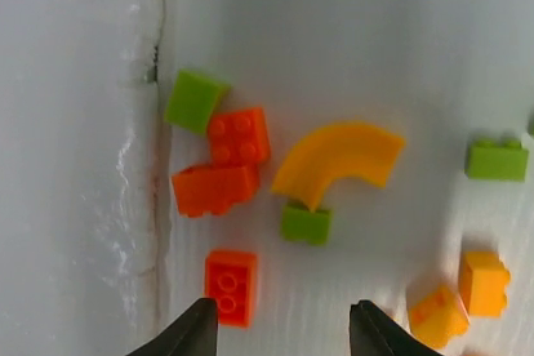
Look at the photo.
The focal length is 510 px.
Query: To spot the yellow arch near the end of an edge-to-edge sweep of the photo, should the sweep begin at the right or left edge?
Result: left
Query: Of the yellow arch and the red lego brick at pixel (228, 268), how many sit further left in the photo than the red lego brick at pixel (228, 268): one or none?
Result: none
